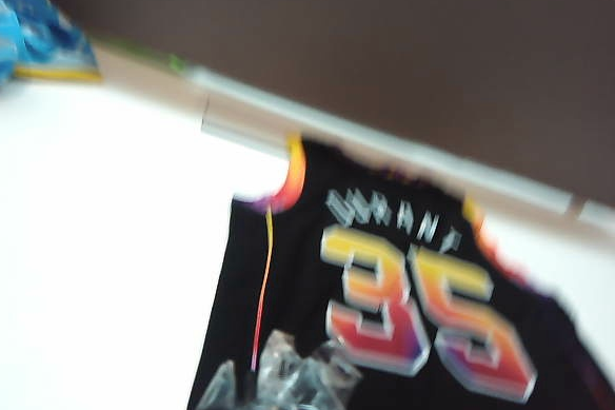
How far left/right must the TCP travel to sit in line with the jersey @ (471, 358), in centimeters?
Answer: Right 18.3 centimeters
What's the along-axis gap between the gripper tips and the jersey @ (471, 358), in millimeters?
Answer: 264 millimeters
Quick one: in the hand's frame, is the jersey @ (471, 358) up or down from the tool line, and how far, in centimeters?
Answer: Down 28.0 centimeters
